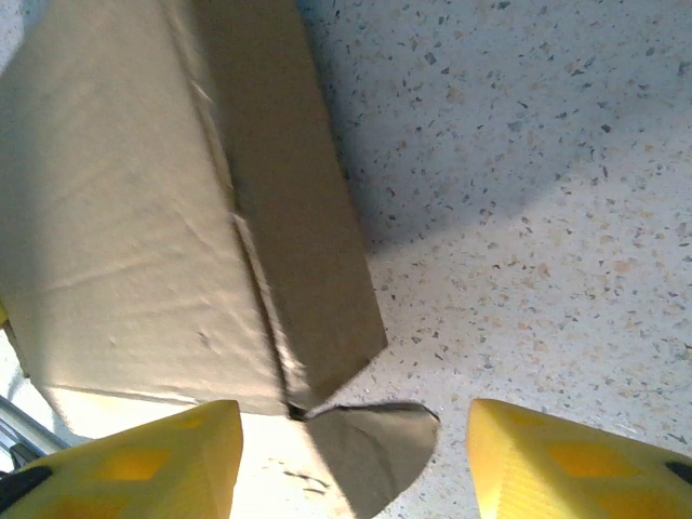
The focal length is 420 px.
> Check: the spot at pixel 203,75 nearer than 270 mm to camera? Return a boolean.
True
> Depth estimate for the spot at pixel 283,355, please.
Approx. 12.4 cm
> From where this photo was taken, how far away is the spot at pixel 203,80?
Approx. 11.5 cm
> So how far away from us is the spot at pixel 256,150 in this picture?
Approx. 12.5 cm
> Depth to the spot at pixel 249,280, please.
Approx. 12.1 cm
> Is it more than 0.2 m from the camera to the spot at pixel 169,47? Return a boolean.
False
